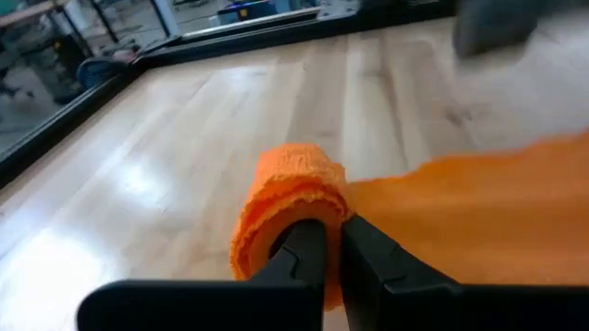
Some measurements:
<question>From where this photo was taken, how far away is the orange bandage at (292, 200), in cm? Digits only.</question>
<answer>9.1</answer>
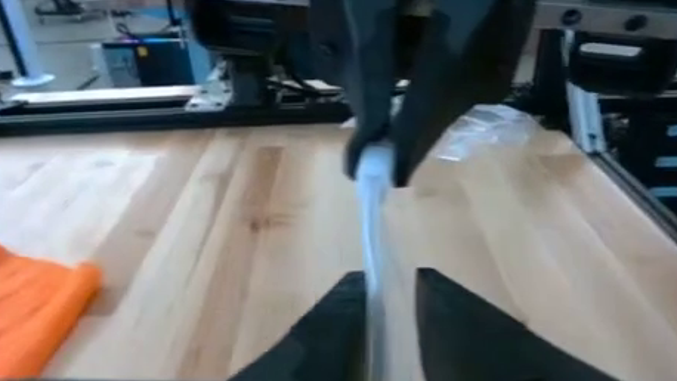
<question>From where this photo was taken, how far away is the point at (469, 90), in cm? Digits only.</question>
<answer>15.3</answer>
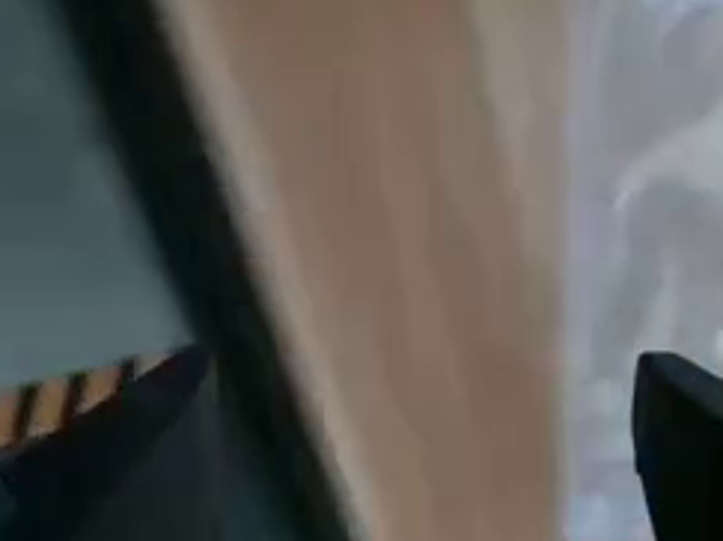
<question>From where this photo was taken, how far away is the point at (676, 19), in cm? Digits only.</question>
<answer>16.8</answer>
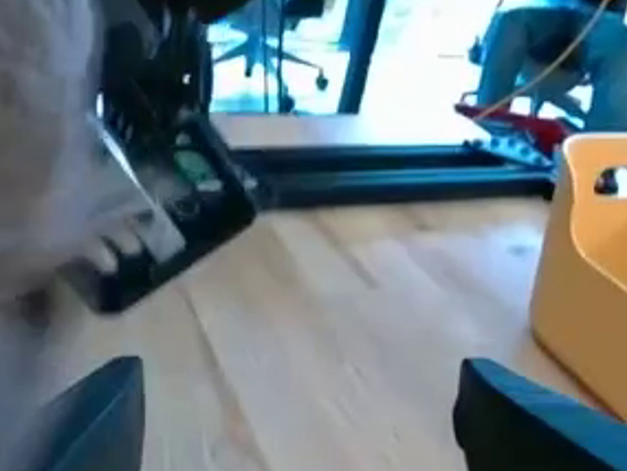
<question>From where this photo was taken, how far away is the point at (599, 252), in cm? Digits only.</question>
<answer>49.1</answer>
